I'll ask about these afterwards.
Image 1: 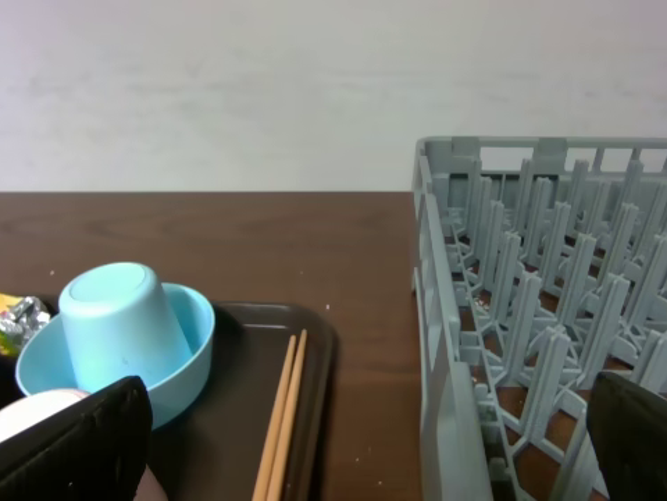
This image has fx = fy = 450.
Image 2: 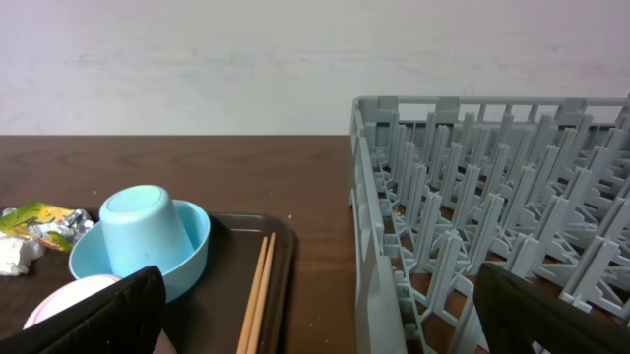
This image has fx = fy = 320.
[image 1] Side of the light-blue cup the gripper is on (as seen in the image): right
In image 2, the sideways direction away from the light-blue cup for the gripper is right.
